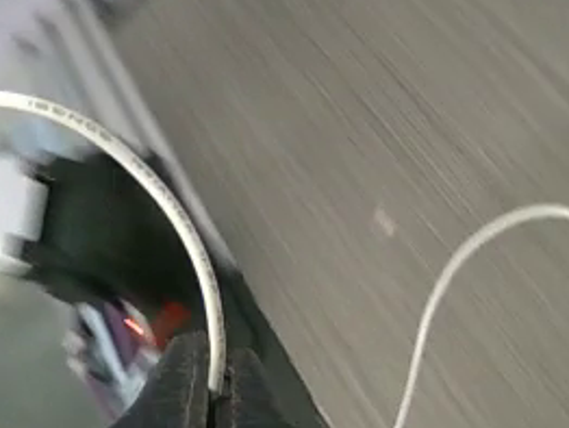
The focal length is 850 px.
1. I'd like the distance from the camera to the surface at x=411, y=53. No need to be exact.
56 cm.
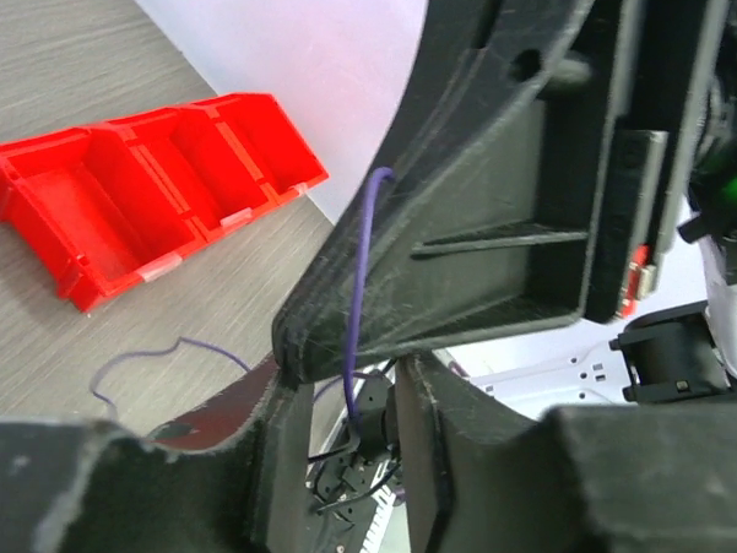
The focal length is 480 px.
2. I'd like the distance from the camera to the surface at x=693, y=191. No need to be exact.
21 cm.
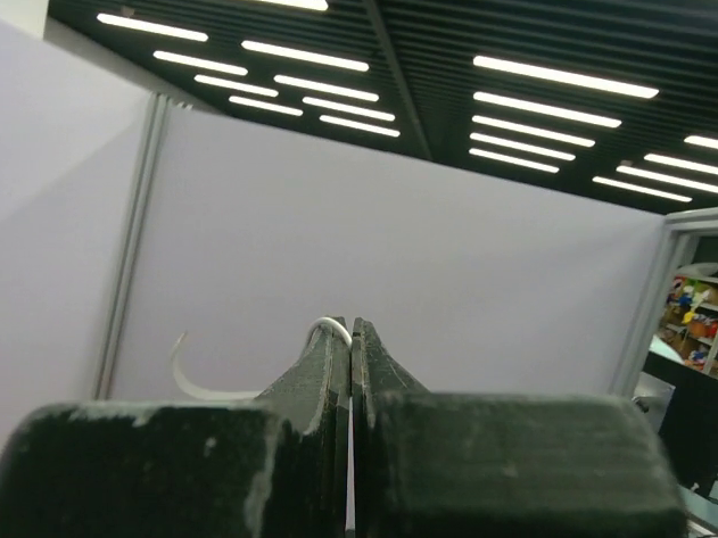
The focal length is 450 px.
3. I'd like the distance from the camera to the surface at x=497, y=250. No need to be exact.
84 cm.
